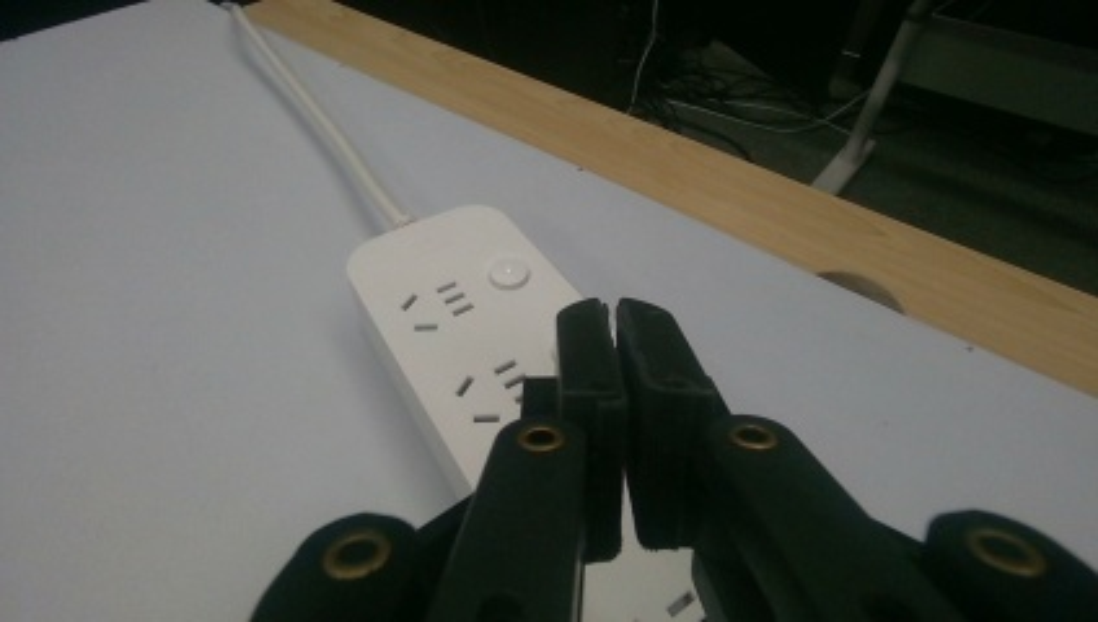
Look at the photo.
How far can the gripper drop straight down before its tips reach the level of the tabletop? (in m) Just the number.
0.090

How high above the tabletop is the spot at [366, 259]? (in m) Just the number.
0.032

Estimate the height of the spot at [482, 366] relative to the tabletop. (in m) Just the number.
0.032

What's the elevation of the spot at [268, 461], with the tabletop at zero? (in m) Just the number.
0.000

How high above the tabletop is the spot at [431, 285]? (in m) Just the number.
0.032

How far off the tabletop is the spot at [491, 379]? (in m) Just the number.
0.032

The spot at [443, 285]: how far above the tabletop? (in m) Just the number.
0.032

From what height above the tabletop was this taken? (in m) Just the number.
0.178

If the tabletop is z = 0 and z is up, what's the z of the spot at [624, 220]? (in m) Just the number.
0.000

